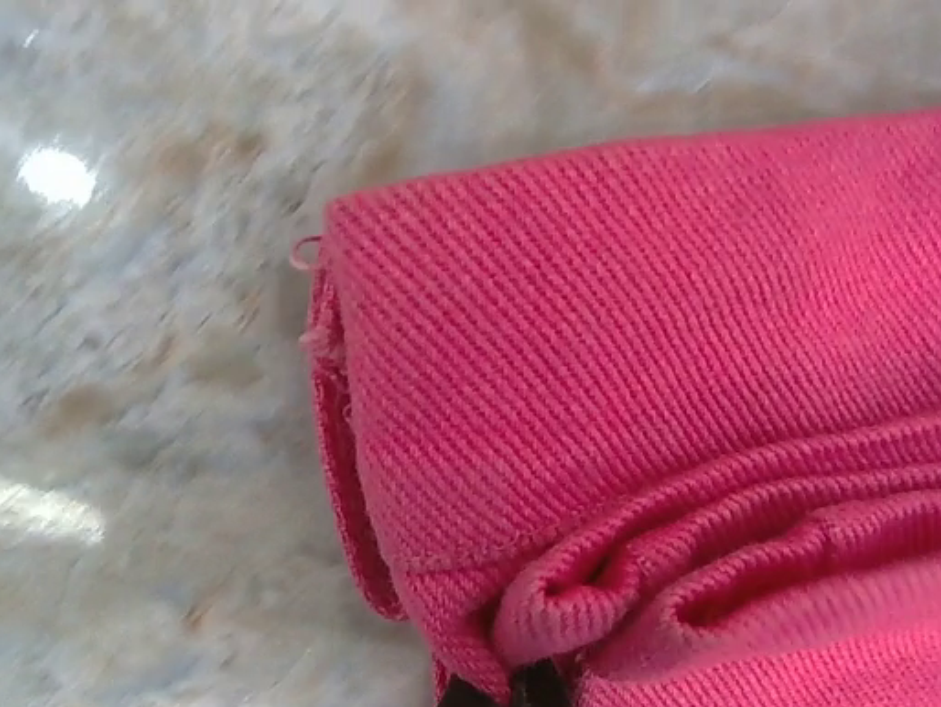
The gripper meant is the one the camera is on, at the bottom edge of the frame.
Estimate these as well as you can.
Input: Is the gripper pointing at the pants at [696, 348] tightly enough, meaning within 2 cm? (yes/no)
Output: No.
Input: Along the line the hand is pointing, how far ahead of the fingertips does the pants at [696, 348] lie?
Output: About 22 mm along the axis.
